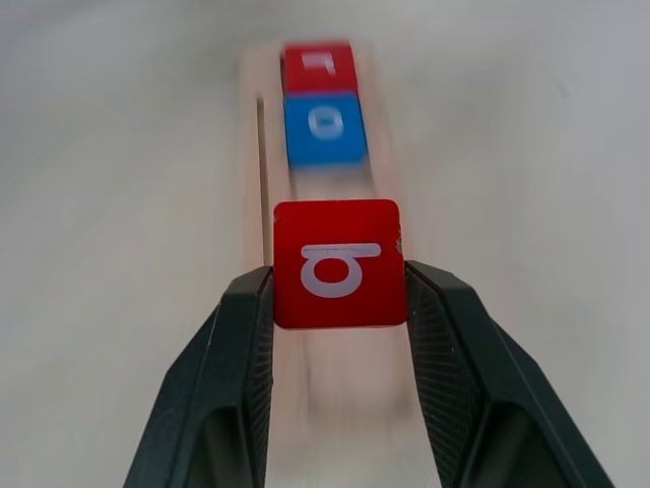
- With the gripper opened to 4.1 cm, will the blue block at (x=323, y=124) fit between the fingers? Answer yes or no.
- yes
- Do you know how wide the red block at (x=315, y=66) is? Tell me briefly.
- I'd put it at 2.9 cm.
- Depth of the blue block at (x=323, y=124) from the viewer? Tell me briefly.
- About 15.8 cm.
